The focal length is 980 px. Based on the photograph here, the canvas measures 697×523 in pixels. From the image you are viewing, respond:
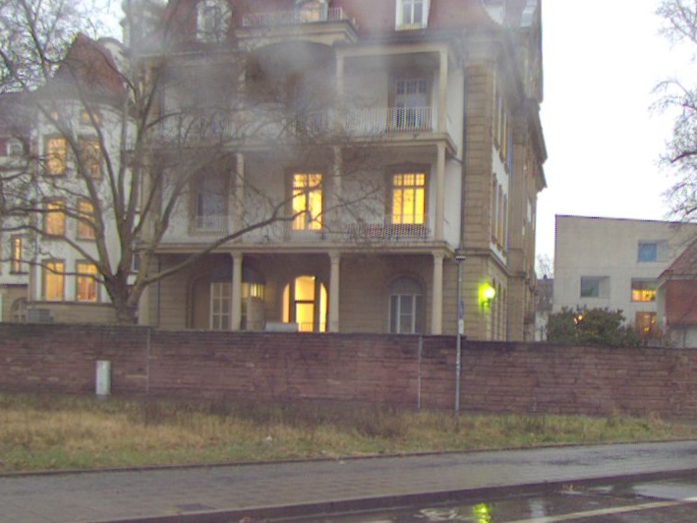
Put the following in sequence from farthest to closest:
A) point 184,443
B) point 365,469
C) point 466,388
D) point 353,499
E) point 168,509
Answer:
point 466,388 → point 184,443 → point 365,469 → point 353,499 → point 168,509

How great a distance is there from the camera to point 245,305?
4502cm

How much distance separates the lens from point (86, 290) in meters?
69.6

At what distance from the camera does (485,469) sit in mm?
14194

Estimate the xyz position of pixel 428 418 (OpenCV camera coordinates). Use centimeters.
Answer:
(177, 333, 2144)

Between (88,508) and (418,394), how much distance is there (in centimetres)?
2167

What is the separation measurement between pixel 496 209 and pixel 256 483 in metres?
36.8

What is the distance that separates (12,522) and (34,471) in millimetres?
2958

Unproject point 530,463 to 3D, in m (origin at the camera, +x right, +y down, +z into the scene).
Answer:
(2.86, 3.05, 15.19)

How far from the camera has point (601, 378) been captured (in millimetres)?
30612

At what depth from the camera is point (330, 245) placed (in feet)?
137

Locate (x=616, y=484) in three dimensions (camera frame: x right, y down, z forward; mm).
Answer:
(4020, 3190, 14425)

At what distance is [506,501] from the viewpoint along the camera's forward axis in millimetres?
11749

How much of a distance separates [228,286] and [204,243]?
6.95 ft

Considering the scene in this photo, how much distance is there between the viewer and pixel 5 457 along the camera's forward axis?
39.6 ft

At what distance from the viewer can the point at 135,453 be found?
13.0 metres

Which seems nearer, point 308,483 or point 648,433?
point 308,483

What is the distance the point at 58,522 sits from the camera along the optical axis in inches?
343

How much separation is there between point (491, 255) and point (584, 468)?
2890 centimetres

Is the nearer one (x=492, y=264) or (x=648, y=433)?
(x=648, y=433)

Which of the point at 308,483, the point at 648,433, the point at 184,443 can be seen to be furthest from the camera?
the point at 648,433

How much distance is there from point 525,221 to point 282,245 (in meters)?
19.8

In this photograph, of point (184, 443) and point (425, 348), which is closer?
point (184, 443)
